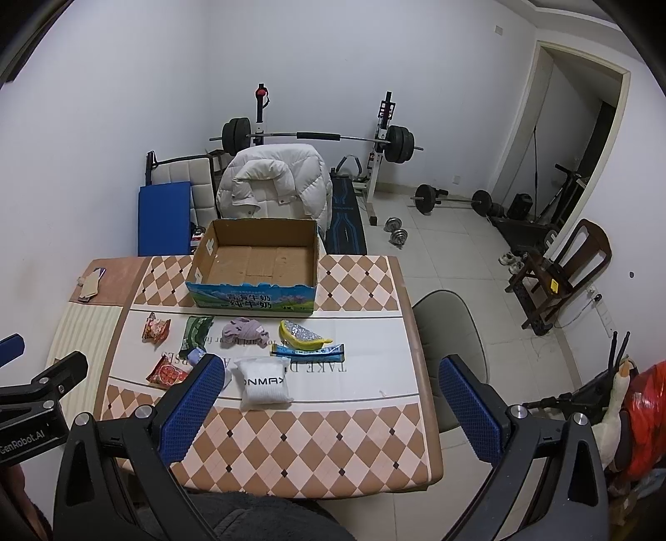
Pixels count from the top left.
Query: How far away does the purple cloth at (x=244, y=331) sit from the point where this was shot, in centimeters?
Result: approximately 58.8 cm
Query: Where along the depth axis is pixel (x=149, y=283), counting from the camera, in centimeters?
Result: approximately 66.3 cm
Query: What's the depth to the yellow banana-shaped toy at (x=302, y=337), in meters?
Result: approximately 0.612 m
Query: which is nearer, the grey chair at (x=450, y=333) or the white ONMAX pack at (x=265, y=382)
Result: the white ONMAX pack
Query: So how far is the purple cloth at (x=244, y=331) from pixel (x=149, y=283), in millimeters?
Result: approximately 388 mm
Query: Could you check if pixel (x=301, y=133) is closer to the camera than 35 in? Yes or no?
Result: no
